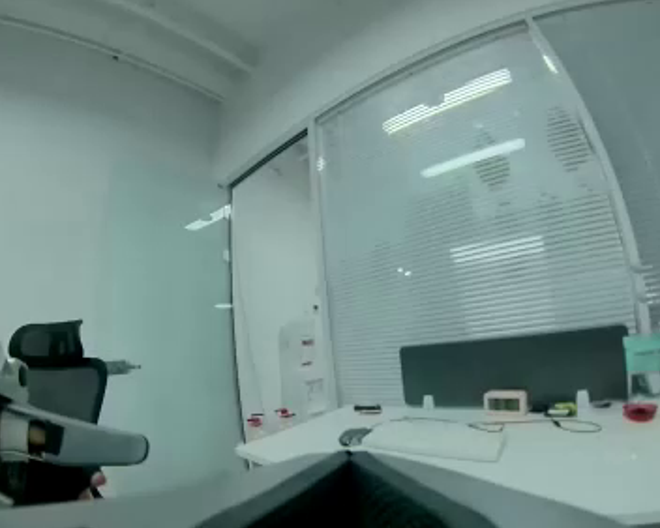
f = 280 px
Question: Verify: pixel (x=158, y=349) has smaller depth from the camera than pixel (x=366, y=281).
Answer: No

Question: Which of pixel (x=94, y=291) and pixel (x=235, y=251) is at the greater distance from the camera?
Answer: Pixel (x=235, y=251)

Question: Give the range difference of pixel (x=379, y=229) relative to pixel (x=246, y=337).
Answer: -0.99 m

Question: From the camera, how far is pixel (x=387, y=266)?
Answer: 1.23 m

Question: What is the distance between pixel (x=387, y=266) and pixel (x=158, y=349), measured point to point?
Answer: 1.47 m

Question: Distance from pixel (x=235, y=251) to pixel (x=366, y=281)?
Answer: 1.29 m

